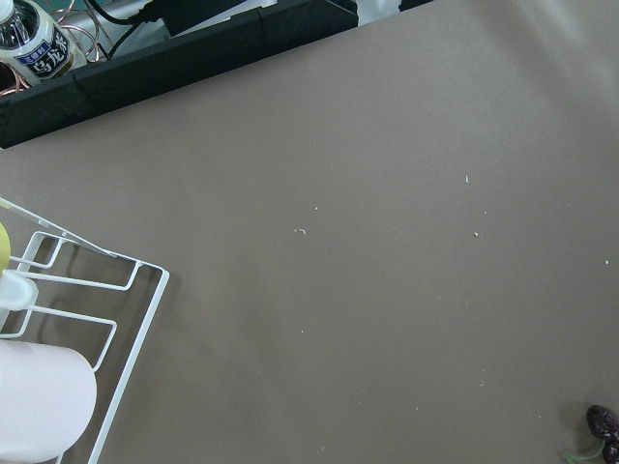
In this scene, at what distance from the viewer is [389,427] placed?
14.58 inches

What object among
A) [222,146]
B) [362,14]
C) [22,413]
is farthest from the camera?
[362,14]

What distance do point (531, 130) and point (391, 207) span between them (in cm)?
16.3

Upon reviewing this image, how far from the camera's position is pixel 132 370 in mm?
391

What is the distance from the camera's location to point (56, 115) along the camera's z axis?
1.466 feet

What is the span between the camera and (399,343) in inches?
15.34

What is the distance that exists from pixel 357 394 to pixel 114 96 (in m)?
0.37

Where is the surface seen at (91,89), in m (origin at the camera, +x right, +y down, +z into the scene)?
(-0.211, -0.140, 0.434)

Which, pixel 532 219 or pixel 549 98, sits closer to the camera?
pixel 532 219

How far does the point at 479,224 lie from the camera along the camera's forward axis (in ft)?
1.37

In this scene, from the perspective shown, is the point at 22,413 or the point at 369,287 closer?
the point at 22,413

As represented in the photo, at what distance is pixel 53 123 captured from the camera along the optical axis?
0.45m

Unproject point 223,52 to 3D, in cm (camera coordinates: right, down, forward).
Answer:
(-8.7, -18.4, 45.4)

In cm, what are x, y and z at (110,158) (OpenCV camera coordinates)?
(-20.0, -7.7, 45.1)

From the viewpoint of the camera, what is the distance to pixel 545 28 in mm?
480

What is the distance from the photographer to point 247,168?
0.44 meters

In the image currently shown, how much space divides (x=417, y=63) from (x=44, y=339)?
1.473ft

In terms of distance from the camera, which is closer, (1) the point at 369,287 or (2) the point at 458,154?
(1) the point at 369,287

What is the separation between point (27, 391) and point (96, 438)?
0.470 ft

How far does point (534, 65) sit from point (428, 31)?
0.377 feet

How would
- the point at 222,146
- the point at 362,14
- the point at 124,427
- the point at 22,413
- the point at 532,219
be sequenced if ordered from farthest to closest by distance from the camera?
the point at 362,14, the point at 222,146, the point at 532,219, the point at 124,427, the point at 22,413

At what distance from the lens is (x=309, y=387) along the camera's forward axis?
0.38 m

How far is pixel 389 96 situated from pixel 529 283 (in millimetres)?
226
